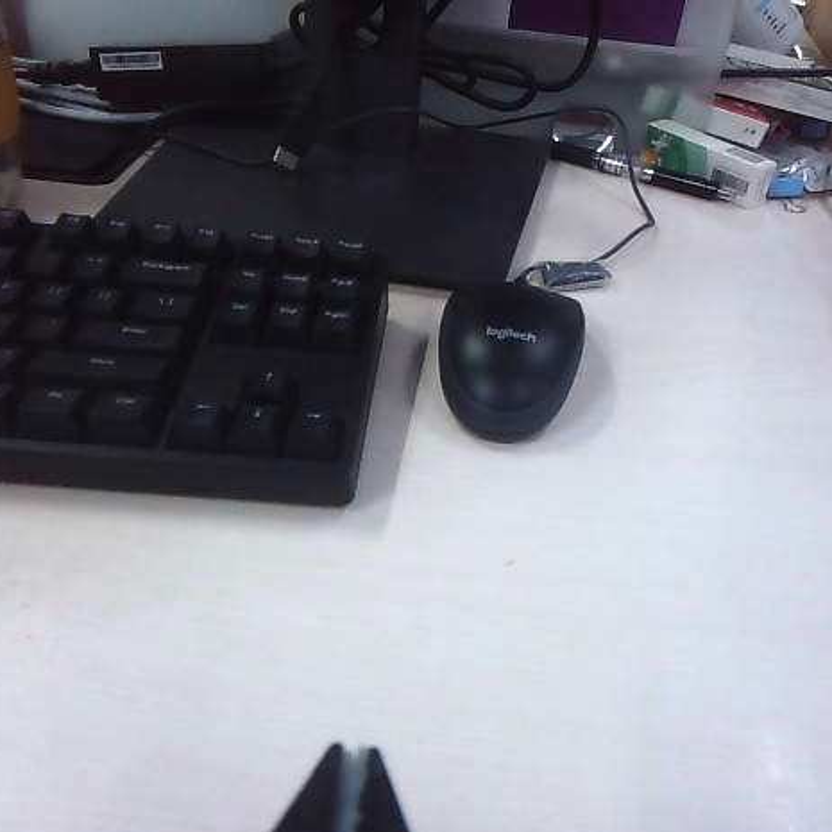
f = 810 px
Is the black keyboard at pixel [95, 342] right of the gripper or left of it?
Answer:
left
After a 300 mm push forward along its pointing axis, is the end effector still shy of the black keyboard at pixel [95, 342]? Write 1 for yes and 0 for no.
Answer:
0
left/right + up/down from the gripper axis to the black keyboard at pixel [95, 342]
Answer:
112 mm left, 33 mm down
